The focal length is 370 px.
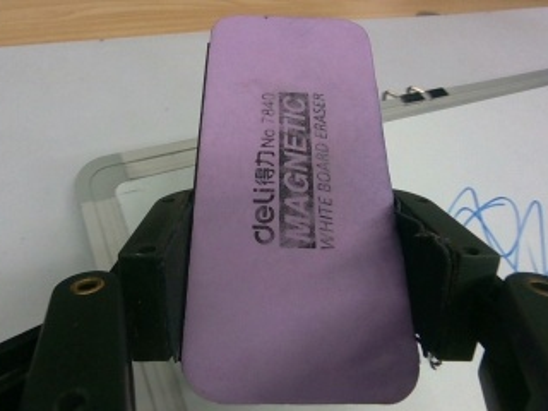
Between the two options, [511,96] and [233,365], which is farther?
[511,96]

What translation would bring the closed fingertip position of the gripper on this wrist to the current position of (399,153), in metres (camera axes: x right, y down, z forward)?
(0.075, -0.039, 0.125)

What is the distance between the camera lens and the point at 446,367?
0.555 feet

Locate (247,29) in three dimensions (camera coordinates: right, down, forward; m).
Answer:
(-0.007, -0.048, 0.101)

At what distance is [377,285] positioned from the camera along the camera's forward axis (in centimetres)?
8.0

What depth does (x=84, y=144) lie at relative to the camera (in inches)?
7.78

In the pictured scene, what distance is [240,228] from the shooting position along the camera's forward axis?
0.079 meters

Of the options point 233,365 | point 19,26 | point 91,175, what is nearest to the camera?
point 233,365

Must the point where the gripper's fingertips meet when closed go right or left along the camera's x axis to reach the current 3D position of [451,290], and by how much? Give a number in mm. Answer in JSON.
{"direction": "right", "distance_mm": 28}

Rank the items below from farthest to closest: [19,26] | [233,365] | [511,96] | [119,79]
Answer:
[511,96] > [19,26] > [119,79] > [233,365]

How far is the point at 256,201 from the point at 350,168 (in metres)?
0.023

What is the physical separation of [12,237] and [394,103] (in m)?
0.242

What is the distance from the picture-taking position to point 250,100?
92 millimetres

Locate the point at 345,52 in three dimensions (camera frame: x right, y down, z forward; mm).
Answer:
(19, -41, 101)

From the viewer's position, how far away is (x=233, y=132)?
8.8 cm

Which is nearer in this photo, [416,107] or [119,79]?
[119,79]

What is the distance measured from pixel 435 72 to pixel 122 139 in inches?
10.07

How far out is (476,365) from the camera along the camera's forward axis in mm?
173

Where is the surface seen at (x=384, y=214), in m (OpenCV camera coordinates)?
(0.025, 0.002, 0.085)

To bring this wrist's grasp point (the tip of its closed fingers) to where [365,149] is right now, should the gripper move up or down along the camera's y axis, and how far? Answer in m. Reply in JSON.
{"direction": "up", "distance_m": 0.020}

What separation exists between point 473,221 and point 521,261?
32 millimetres

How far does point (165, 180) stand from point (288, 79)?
4.29 inches

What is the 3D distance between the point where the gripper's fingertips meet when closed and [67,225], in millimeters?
118

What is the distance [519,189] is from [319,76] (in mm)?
213

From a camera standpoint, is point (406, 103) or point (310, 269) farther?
point (406, 103)

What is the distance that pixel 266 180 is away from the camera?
0.083m

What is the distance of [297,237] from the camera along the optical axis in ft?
0.262
